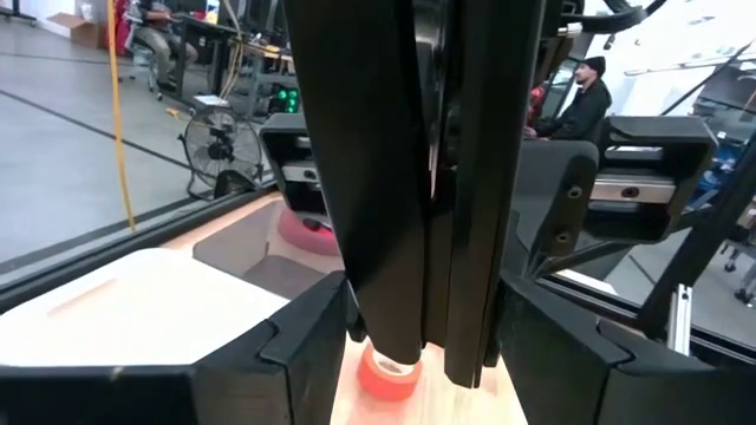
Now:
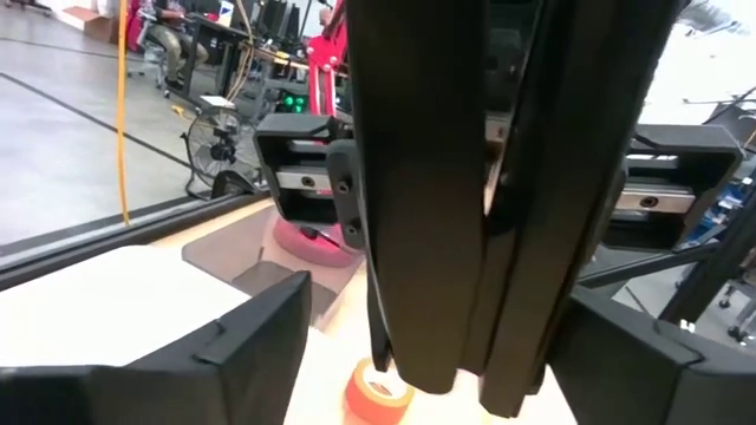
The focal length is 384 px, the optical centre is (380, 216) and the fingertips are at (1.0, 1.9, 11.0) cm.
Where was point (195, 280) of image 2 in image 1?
[207, 276]
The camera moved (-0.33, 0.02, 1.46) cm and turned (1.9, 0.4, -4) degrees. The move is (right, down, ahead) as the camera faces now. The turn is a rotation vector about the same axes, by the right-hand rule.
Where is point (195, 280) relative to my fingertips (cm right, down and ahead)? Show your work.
Match in image 1: (207, 276)
Lens distortion: small
With the camera's turn undone = (207, 276) rotated by (-1.9, -0.4, 4) degrees = (199, 277)
Shift in x = 199 - 195 = 4 px, too small to triangulate
Depth by eye ≈ 31.6 cm
Right of the camera ≈ -15.4 cm
Down from the camera ≈ 5.3 cm
Offset = (right, down, depth) - fingertips = (-15.4, 5.3, 31.6) - (1.0, 1.9, 11.0) = (-16.4, 3.4, 20.6) cm
Between the fingers? no
